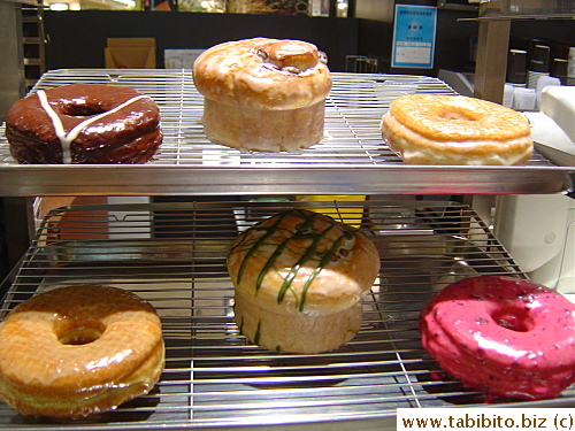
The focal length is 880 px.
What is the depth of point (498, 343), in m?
1.140
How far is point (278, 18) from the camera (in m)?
2.303
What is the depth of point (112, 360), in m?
1.104
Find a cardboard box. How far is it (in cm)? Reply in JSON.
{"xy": [130, 53], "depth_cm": 226.3}
